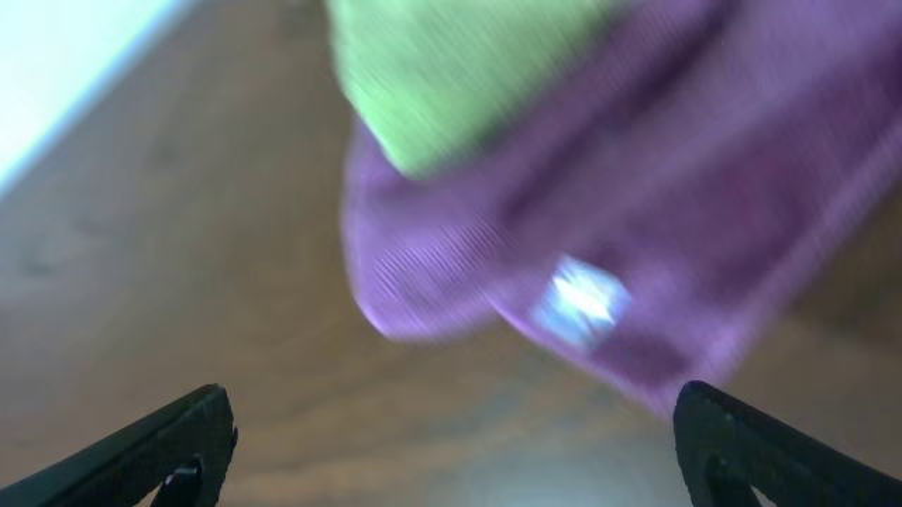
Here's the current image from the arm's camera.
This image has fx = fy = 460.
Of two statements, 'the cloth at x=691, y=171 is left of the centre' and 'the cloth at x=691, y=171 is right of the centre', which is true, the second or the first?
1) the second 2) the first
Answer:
1
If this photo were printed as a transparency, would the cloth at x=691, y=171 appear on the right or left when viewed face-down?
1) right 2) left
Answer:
2
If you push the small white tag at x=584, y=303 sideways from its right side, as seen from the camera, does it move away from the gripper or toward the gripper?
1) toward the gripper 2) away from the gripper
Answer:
1
